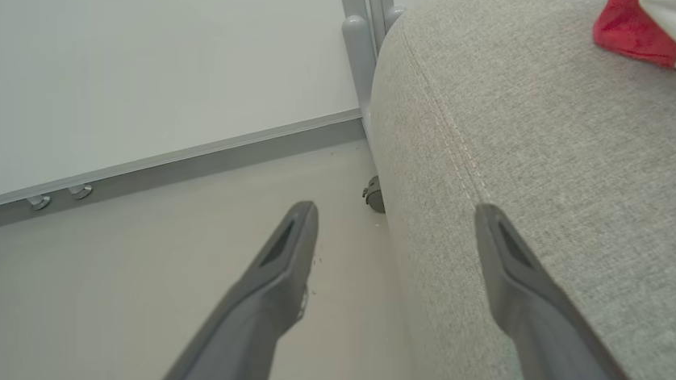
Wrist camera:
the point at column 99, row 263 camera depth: 69 centimeters
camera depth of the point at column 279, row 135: 73 centimeters
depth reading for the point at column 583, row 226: 13 centimeters
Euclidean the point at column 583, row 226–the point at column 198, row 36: 61 centimeters
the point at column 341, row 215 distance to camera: 63 centimeters
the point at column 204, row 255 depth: 64 centimeters
